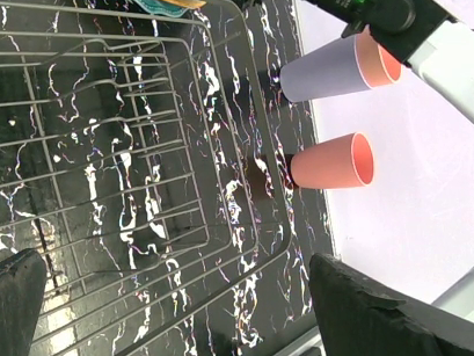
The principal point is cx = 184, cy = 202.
In centimetres, what is the displacement from the camera's optical center to the pink cup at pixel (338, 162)? Use the axes x right, y up, z forward.
=> (21.5, 5.5, 62.9)
